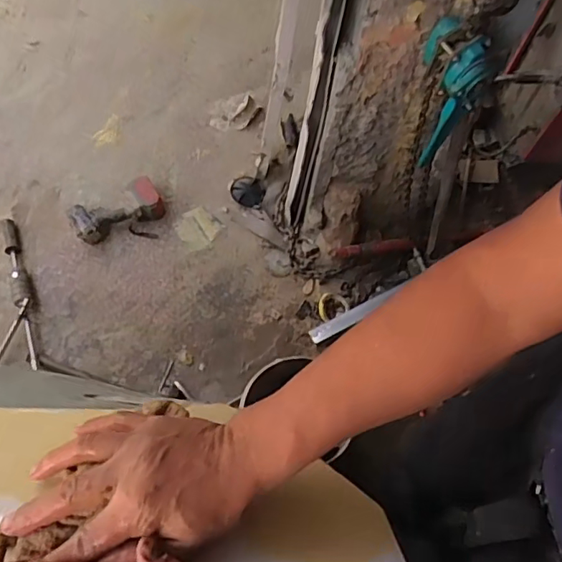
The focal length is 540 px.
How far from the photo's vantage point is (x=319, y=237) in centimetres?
160.4

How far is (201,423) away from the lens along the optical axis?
455mm

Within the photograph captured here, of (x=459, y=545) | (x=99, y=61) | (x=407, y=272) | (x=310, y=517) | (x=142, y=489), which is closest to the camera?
(x=142, y=489)

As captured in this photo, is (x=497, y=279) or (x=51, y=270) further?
(x=51, y=270)

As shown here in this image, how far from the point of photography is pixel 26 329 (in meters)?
1.439

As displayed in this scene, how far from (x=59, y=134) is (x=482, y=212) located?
4.663ft

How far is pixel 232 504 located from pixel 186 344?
3.668 ft

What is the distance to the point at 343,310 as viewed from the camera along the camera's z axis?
1.527 m

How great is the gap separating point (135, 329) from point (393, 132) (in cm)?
86.7

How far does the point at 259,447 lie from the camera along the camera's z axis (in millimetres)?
411

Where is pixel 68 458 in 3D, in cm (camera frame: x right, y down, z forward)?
(-16.4, 13.8, 42.3)

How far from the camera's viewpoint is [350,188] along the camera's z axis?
4.805 ft

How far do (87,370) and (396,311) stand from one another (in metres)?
1.214

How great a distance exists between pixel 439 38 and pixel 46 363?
120.4 centimetres

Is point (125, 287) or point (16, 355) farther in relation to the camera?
point (125, 287)

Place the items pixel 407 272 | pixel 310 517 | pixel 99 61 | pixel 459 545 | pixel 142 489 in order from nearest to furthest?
pixel 142 489
pixel 310 517
pixel 459 545
pixel 407 272
pixel 99 61

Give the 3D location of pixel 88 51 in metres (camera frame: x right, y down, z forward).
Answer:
(-0.649, -0.776, 1.880)

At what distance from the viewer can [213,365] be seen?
1486 mm

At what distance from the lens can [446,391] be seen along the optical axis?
0.419 meters

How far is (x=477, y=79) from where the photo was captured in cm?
98.9

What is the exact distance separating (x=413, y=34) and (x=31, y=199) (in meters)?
1.210

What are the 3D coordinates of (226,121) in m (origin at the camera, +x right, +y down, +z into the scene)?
(-0.181, -0.539, 1.842)

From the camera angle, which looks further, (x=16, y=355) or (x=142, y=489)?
(x=16, y=355)
